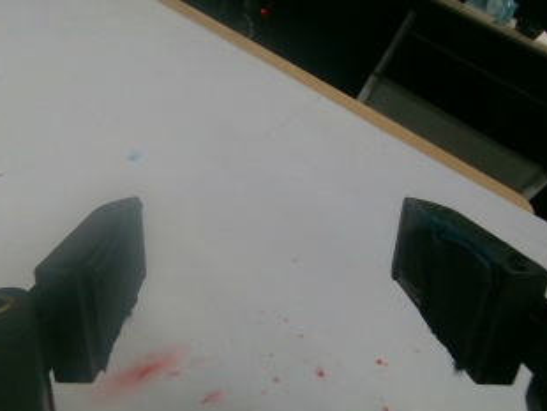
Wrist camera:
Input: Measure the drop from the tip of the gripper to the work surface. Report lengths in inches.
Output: 3.7 inches
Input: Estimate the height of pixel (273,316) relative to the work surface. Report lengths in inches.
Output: 0.0 inches
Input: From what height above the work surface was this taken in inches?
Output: 6.7 inches
